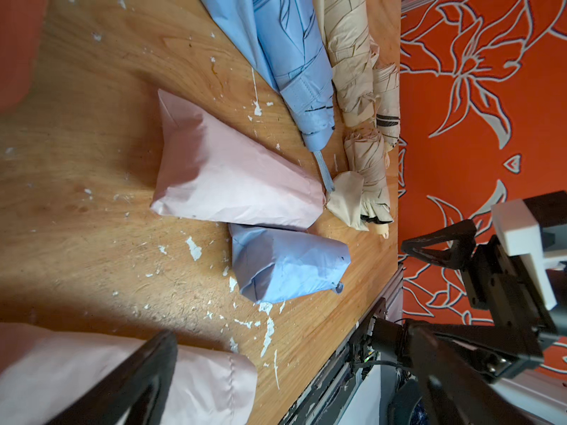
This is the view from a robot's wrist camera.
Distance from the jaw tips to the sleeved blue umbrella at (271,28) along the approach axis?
approx. 192 mm

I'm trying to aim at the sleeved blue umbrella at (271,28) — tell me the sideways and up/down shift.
19 mm left; 124 mm up

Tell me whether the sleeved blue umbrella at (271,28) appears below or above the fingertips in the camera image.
above

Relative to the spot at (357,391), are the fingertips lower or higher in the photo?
higher

